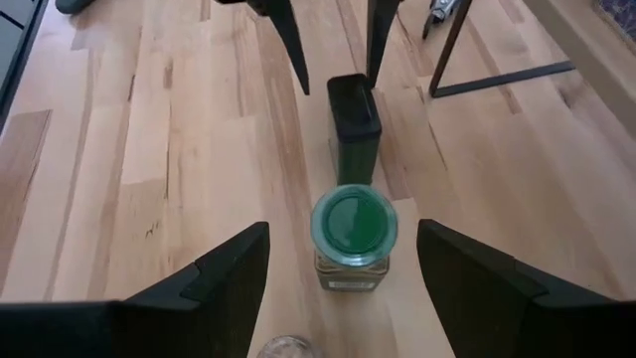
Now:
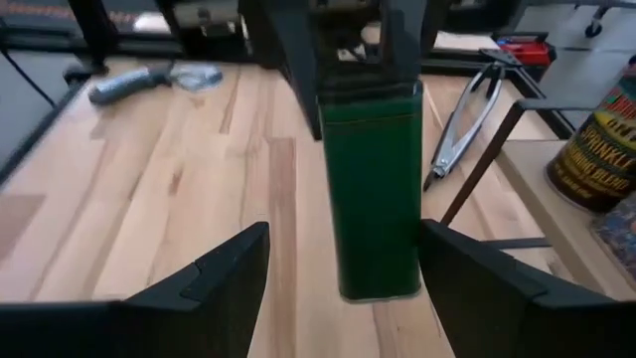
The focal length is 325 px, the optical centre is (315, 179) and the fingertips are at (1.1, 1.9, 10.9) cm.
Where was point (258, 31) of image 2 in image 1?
out of view
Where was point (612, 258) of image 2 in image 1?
[614, 24]
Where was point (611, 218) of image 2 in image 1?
out of view
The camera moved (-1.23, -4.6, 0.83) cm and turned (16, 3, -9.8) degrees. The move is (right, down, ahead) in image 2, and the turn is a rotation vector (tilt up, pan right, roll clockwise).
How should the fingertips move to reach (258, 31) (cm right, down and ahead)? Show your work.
Match in image 1: out of view, so can't triangulate
Estimated depth ≈ 15.7 cm
Right of the camera = (x − centre x) × depth ÷ focal length = (258 − 315) × 15.7 ÷ 325 = -2.8 cm
Down from the camera = (y − centre y) × depth ÷ focal length = (31 − 179) × 15.7 ÷ 325 = -7.1 cm
From the fingertips = (right, down, depth) − fingertips = (-2.8, -7.1, 15.7) − (1.1, 1.9, 10.9) = (-3.9, -9.0, 4.8) cm
Would the fingertips close on that exact spot? no
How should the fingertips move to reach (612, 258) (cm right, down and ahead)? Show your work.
Match in image 1: (614, 24)
Lens distortion: small
Corrected for the turn = (614, 24) rotated by (-16, -3, 9.8) degrees = (579, 173)
Disparity in y = 173 − 258 = -85 px
Pixels from centre = 173 − 179 = -6 px
Depth = (focal length × move down − pixels from centre × move ahead) ÷ disparity = (325 × (-4.6) − (-6) × 0.83) ÷ (-85) = (-1495 − (-4.98)) ÷ (-85) = -1490.02 ÷ (-85) = 17.5 cm
Right of the camera ≈ 16.2 cm
Down from the camera ≈ 4.3 cm
From the fingertips = (right, down, depth) − fingertips = (16.2, 4.3, 17.5) − (1.1, 1.9, 10.9) = (15.1, 2.4, 6.6) cm
Would the fingertips close on that exact spot? no
